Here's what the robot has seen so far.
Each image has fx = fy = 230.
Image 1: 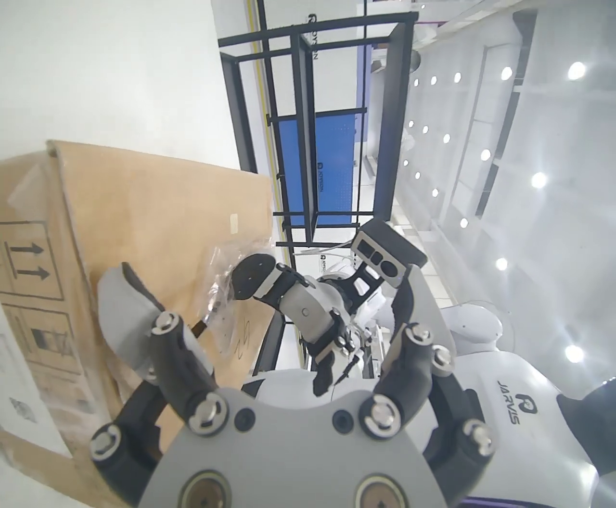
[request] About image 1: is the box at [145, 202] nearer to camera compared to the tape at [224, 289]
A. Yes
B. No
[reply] A.
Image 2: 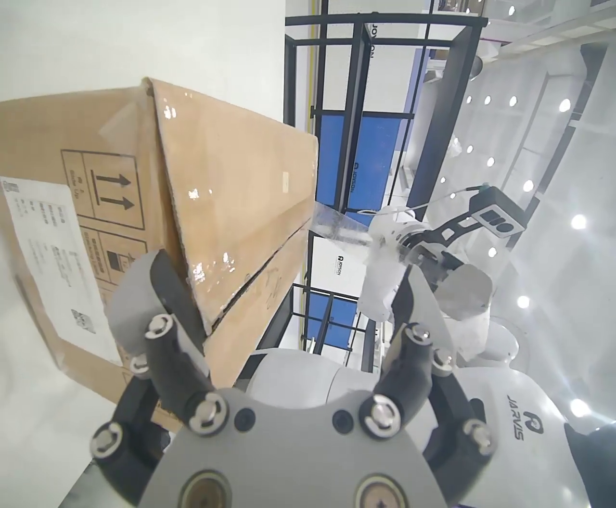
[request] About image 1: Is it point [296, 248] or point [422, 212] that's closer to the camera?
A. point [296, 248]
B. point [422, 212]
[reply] A.
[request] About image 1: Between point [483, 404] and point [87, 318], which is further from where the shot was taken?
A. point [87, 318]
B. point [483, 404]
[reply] B.
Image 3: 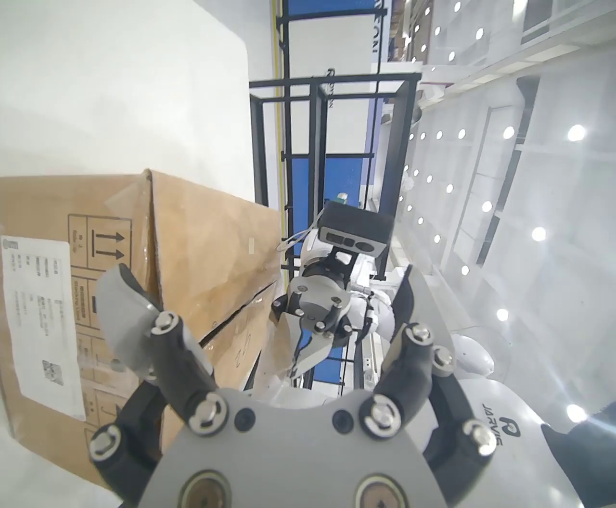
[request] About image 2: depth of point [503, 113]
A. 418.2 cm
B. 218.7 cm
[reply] A.
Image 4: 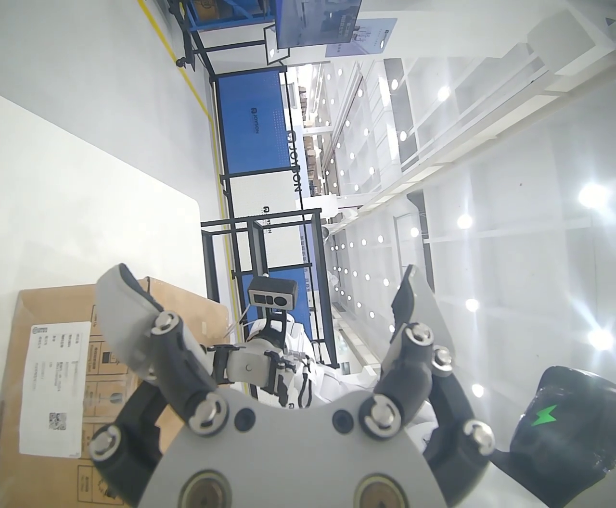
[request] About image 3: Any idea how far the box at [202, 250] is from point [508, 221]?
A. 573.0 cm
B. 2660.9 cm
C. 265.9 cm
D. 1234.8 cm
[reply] A.
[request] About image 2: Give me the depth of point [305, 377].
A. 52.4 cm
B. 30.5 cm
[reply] A.
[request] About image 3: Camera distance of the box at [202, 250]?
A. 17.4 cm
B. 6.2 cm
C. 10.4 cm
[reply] A.
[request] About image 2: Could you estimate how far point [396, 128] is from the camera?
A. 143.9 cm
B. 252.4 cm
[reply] B.
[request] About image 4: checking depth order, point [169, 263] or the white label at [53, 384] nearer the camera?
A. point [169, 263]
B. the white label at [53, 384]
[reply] B.
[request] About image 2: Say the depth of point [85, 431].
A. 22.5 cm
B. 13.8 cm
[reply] A.
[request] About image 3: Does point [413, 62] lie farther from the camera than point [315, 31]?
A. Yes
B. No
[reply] A.
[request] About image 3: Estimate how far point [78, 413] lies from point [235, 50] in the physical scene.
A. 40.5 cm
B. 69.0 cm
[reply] B.
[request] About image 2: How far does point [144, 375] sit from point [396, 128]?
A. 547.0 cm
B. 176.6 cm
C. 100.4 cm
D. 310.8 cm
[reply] D.
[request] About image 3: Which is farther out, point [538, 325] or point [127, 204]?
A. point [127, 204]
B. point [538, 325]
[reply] B.
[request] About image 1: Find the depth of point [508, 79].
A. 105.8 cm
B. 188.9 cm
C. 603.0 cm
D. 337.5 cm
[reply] D.
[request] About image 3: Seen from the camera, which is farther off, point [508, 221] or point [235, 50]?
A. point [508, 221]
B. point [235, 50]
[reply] A.
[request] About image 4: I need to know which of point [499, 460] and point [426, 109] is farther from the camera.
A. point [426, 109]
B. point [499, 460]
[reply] A.
